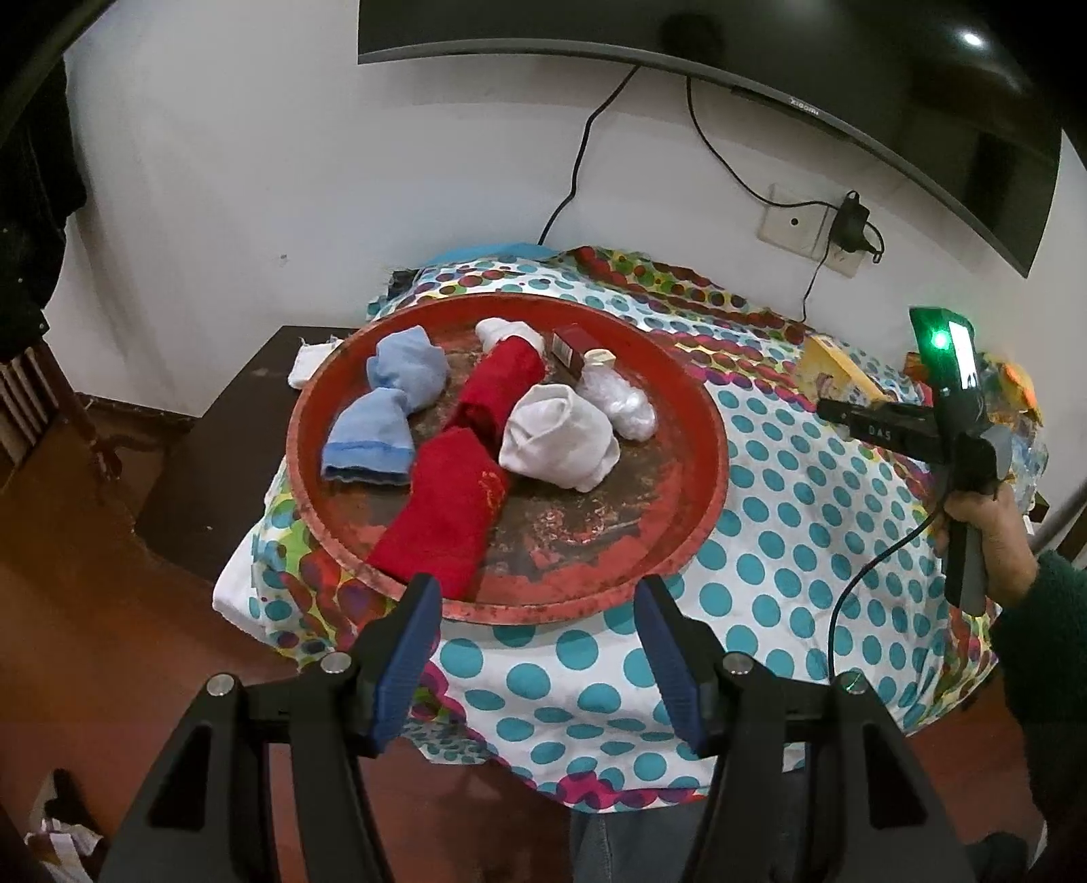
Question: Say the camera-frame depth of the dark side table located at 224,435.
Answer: about 481 millimetres

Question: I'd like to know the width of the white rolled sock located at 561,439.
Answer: about 59 millimetres

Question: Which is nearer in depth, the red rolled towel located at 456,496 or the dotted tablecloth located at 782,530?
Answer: the red rolled towel

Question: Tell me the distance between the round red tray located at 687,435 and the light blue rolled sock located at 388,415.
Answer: about 235 millimetres

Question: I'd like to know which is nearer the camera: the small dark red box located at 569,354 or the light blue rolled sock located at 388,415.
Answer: the light blue rolled sock

